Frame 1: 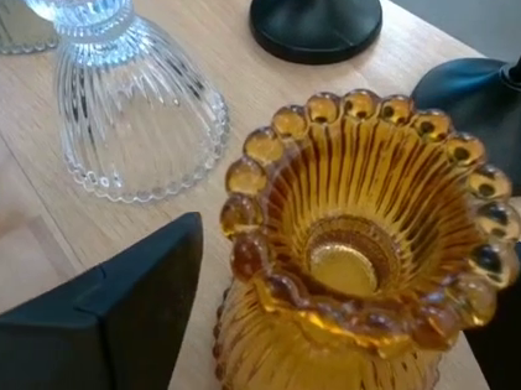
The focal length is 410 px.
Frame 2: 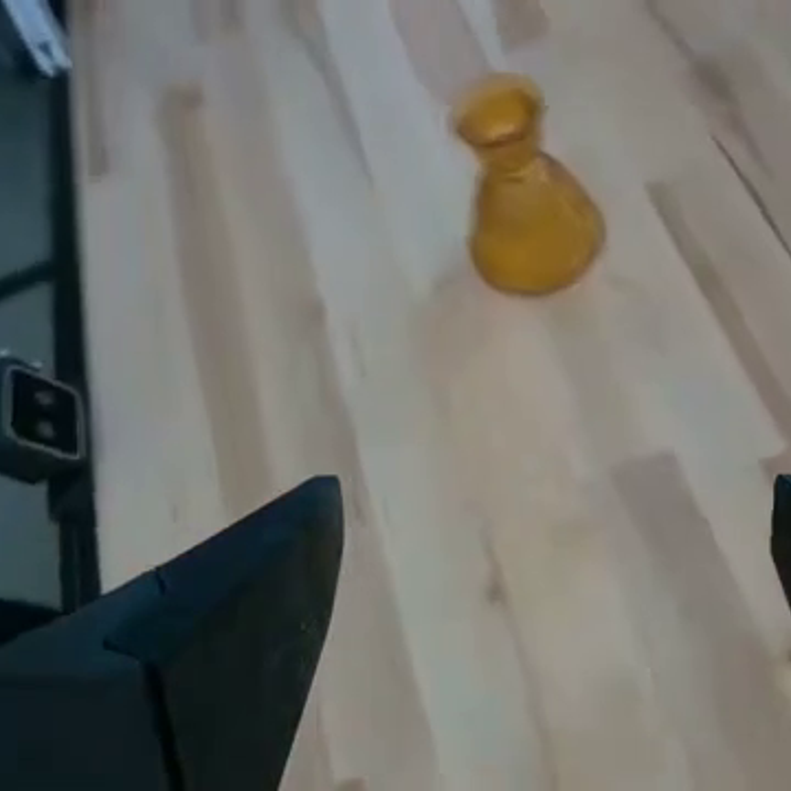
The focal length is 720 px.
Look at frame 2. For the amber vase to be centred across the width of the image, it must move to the left.
